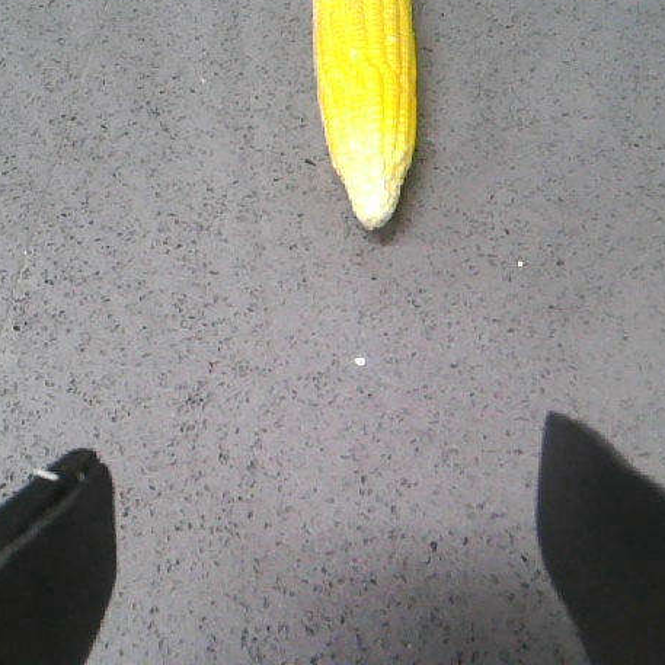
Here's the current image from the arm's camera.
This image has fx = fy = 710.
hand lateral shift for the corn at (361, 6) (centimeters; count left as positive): -1.6
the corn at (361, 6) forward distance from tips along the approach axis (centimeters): 27.4
